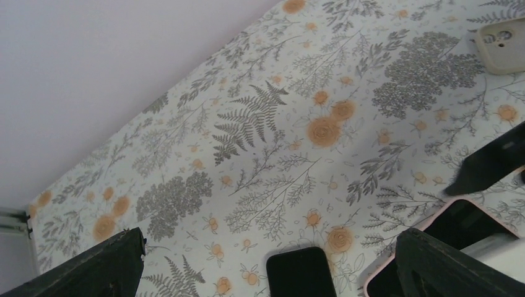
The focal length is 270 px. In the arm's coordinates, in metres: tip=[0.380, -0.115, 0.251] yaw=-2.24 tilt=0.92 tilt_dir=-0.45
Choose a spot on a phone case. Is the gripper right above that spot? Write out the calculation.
Phone case: at (500, 37)
Going straight down, the gripper lands at: (326, 266)
Gap right in the image ≈ 0.252 m
Gap up in the image ≈ 0.271 m
Image right, in the arm's axes = (cos(yaw), sin(yaw)) = (cos(-2.24), sin(-2.24)) = (-0.620, -0.784)
Image up, in the arm's axes = (-sin(yaw), cos(yaw)) = (0.784, -0.620)
Move = gap right × image right + gap up × image up = 0.252 × (-0.620, -0.784) + 0.271 × (0.784, -0.620) = (0.056, -0.366) m
Target = tip + move = (0.380, -0.115) + (0.056, -0.366) = (0.436, -0.481) m
Distance to move = √(0.056² + (-0.366)²) = 0.370 m
Lined up (within 0.02 m)? 0.370 ≥ 0.02, so no
